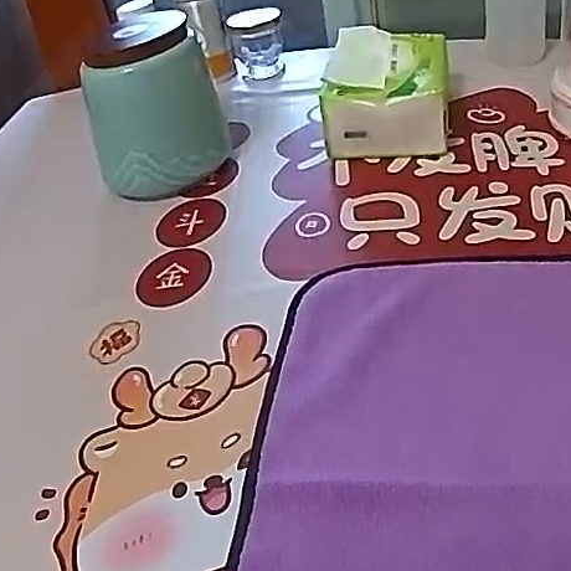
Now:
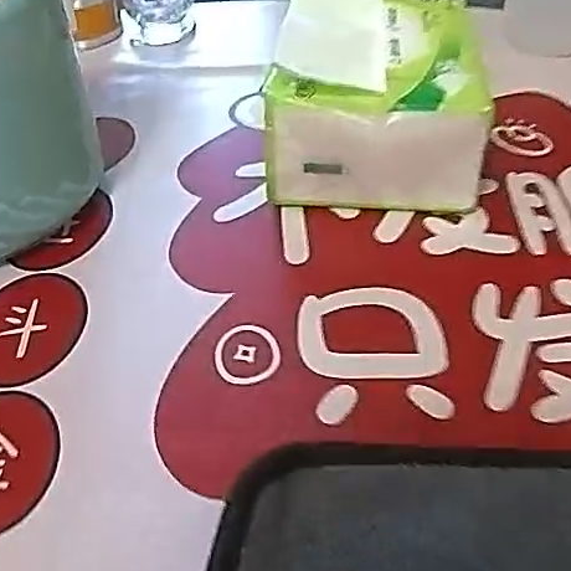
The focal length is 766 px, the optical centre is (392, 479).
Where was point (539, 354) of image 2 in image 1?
[473, 215]
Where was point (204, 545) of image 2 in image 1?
[288, 299]
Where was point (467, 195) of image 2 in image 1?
[441, 144]
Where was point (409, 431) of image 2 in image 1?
[395, 251]
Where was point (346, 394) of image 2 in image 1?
[363, 237]
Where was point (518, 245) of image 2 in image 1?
[471, 167]
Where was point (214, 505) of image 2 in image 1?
[295, 284]
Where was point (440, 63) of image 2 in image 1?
[417, 70]
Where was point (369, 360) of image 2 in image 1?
[377, 223]
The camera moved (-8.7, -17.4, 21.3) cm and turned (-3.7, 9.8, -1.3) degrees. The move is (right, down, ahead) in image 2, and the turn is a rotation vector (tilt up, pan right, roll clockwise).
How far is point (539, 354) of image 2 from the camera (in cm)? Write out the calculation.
In image 1: (473, 215)
Lens distortion: too large to triangulate
Depth ≈ 30.4 cm
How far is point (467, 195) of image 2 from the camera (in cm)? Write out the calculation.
In image 1: (441, 144)
Lens distortion: too large to triangulate
Depth ≈ 33.6 cm
